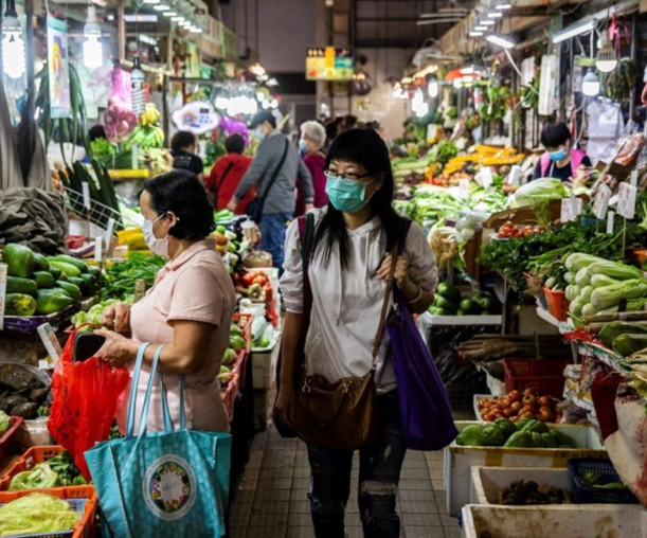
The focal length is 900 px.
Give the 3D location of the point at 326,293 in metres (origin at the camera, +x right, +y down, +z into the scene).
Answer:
(0.01, 0.09, 3.28)

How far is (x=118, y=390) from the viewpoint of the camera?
322 centimetres

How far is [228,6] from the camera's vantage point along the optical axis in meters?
28.7

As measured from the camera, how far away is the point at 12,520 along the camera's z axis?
9.80 ft

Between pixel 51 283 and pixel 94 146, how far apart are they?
6.11 metres

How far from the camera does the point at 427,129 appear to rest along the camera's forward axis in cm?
2214

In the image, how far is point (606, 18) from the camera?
8664mm

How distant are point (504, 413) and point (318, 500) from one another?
2065 millimetres

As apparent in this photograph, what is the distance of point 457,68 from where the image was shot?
17.9 metres

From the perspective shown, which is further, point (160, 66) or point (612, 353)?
point (160, 66)

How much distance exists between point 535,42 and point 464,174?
8.61ft

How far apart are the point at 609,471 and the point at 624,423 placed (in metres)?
1.13

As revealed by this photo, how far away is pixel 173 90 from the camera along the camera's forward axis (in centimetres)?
1498

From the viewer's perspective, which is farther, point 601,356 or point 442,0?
point 442,0

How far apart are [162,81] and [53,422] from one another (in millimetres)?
10931

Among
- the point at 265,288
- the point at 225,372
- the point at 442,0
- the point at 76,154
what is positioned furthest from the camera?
the point at 442,0

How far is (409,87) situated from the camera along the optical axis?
23.6 m

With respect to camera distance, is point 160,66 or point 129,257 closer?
point 129,257

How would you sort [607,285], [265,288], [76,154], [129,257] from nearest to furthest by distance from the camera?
1. [607,285]
2. [129,257]
3. [265,288]
4. [76,154]

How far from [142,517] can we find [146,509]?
0.03 metres

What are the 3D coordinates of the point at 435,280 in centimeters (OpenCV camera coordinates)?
(42, 4, 341)

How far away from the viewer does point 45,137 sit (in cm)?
691

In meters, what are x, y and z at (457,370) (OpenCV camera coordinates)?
(1.03, 0.78, 6.94)
